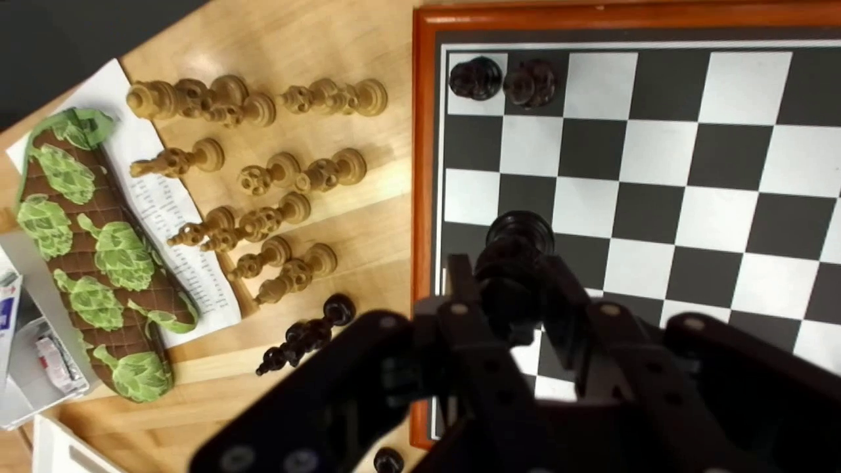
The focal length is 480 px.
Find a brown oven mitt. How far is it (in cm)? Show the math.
Pixel: (95, 256)
Edge pixels: (43, 121), (164, 394)
Span in pixels = sqrt((164 - 43)^2 + (394 - 121)^2) = 299 px
Actual span: about 30.7 cm
Depth = focal length * actual span / span in pixels = 480 * 30.7 / 299 = 49.3 cm
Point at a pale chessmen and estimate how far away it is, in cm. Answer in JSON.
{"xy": [259, 223], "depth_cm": 38.1}
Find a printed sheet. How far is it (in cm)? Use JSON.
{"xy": [167, 203], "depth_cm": 47.7}
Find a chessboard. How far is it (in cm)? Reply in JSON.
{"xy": [663, 263], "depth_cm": 32.9}
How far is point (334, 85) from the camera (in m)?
0.383
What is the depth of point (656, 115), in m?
0.303
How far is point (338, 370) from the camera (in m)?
0.100
